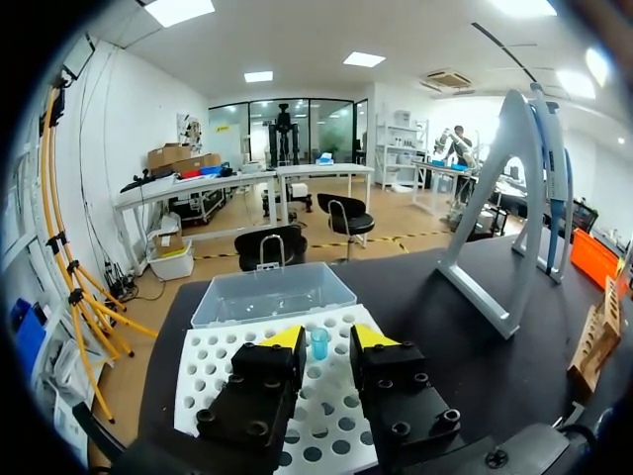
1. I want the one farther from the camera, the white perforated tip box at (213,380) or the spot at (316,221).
The spot at (316,221).
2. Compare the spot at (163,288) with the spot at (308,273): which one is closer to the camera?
The spot at (308,273).
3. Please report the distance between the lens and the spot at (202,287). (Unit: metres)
0.259 meters.
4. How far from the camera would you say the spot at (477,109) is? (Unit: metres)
2.952 meters.
